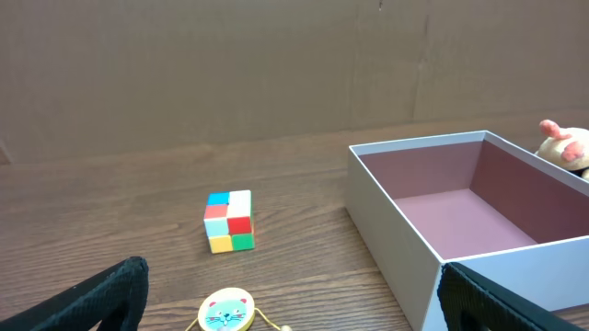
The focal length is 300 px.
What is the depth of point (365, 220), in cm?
33.5
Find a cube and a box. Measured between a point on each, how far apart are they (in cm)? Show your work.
Cube: at (227, 211), depth ~ 32.3 cm
Box: at (456, 199), depth ~ 41.1 cm
Gap across the image ~ 29.6 cm
Depth gap = 41.1 - 32.3 = 8.8 cm
Distance = sqrt(gap across the image**2 + depth gap**2) = sqrt(29.6**2 + 8.8**2) = 30.9 cm
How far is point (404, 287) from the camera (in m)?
0.258
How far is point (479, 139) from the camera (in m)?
0.388
